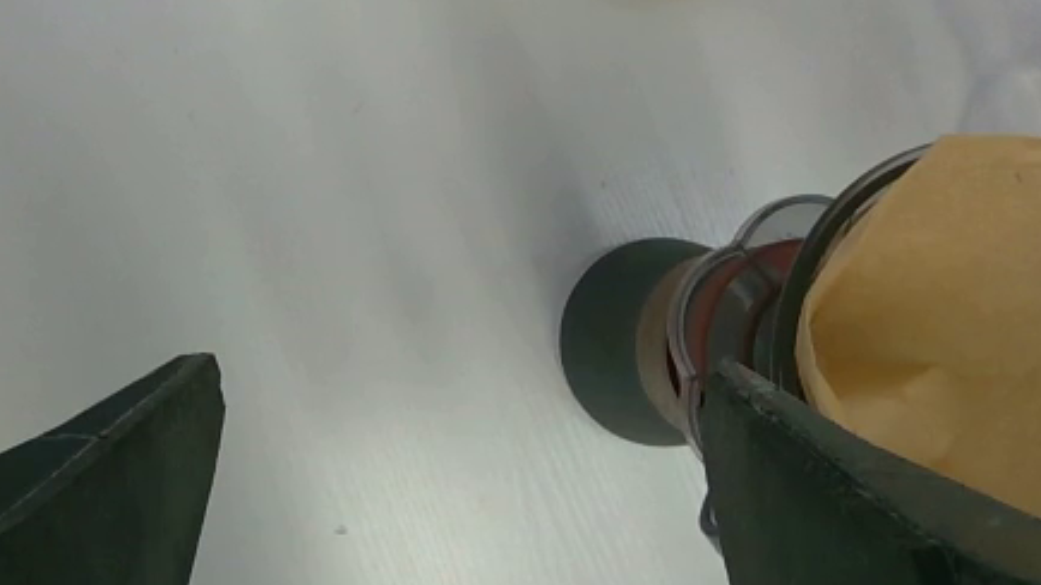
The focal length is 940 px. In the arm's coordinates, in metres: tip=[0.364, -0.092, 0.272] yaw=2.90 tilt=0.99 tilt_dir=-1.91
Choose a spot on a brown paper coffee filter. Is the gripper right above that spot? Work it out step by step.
Brown paper coffee filter: pixel (1003, 324)
Where the gripper would land: (373, 376)
Gap right in the image ≈ 0.155 m
Gap up in the image ≈ 0.015 m
Image right, in the arm's axes = (cos(yaw), sin(yaw)) = (cos(2.90), sin(2.90)) = (-0.971, 0.239)
Image up, in the arm's axes = (-sin(yaw), cos(yaw)) = (-0.239, -0.971)
Move = gap right · image right + gap up · image up = 0.155 · (-0.971, 0.239) + 0.015 · (-0.239, -0.971) = (-0.154, 0.022) m
Target = tip + move = (0.364, -0.092) + (-0.154, 0.022) = (0.210, -0.070) m
Distance to move = √((-0.154)² + 0.022²) = 0.156 m
Lined up (within 0.02 m)? 0.156 ≥ 0.02, so no
